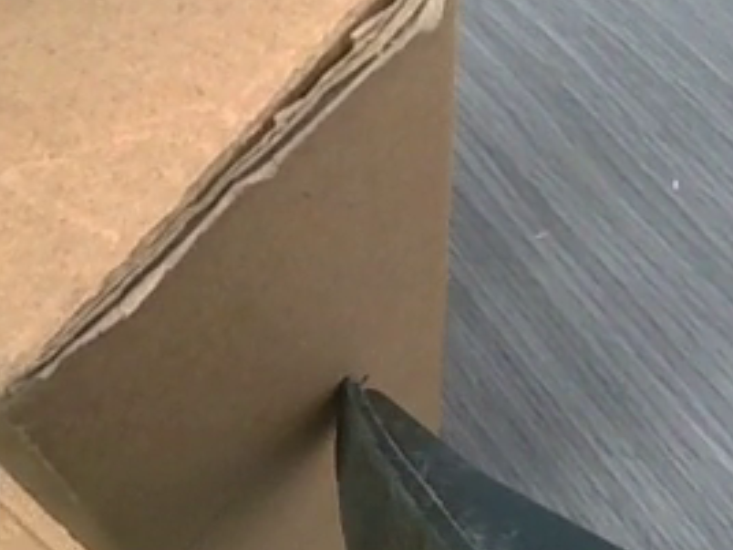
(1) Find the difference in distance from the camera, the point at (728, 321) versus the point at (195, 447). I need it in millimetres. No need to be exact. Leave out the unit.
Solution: 151
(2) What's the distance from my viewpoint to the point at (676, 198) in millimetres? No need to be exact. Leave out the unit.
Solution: 289
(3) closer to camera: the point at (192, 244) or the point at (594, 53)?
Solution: point at (192, 244)
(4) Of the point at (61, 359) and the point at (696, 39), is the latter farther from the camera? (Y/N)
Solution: Y.
